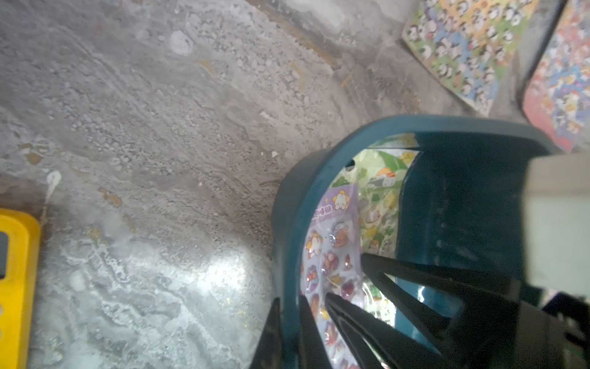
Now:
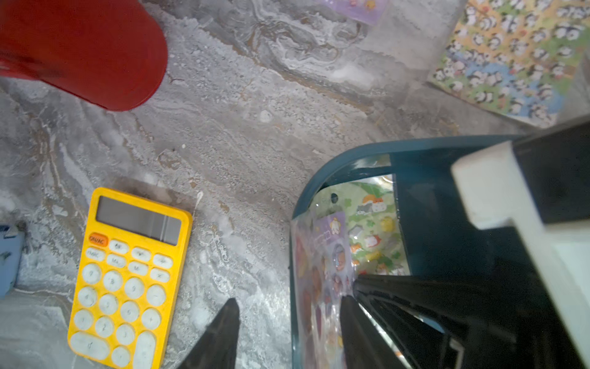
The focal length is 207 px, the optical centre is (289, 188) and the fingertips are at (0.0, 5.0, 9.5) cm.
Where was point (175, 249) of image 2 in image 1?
[5, 286]
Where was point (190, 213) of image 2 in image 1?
[31, 215]
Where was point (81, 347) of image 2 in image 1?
out of view
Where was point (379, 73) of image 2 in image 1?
[352, 12]
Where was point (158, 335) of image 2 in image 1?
out of view
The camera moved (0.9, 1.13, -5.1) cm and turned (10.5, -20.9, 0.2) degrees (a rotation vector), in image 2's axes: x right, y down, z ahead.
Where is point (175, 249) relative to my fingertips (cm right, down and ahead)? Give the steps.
Match in image 1: (5, 286)
Lens distortion: small
With the camera's turn undone = (5, 286) rotated by (-10.5, 20.9, -0.2) degrees = (141, 297)
Disparity in y = 297 − 249 = 48 px
Pixels from centre = 297 − 188 = 109 px
Depth = (focal length × move down − pixels from centre × move ahead) ÷ disparity = (207 × 1.13 − 109 × (-5.1)) ÷ 48 = (233.91 − (-555.9)) ÷ 48 = 789.81 ÷ 48 = 16.5 cm
Right of the camera ≈ -9.1 cm
Down from the camera ≈ 4.5 cm
From the fingertips = (right, down, depth) − fingertips = (-9.1, 4.5, 16.5) − (0.0, 5.0, 9.5) = (-9.1, -0.5, 7.0) cm
If I closed now, would that point be between the fingertips? no
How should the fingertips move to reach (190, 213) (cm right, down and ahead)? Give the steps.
Match in image 1: (31, 215)
Lens distortion: small
With the camera's turn undone = (31, 215) rotated by (-10.5, 20.9, -0.2) degrees = (163, 242)
Disparity in y = 242 − 213 = 29 px
Pixels from centre = 242 − 188 = 54 px
Depth = (focal length × move down − pixels from centre × move ahead) ÷ disparity = (207 × 1.13 − 54 × (-5.1)) ÷ 29 = (233.91 − (-275.4)) ÷ 29 = 509.31 ÷ 29 = 17.6 cm
Right of the camera ≈ -8.5 cm
Down from the camera ≈ 2.0 cm
From the fingertips = (right, down, depth) − fingertips = (-8.5, 2.0, 17.6) − (0.0, 5.0, 9.5) = (-8.5, -3.0, 8.1) cm
If I closed now, would that point be between the fingertips? no
